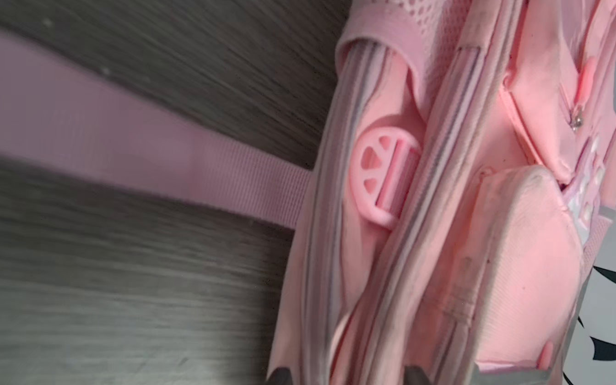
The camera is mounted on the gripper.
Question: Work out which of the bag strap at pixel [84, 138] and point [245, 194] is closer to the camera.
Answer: The bag strap at pixel [84, 138].

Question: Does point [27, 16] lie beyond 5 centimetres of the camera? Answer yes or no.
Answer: Yes.

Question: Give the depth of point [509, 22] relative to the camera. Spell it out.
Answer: Ten centimetres.

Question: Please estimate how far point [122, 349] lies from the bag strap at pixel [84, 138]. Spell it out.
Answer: Seven centimetres.

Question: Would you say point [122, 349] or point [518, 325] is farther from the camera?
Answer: Point [518, 325].

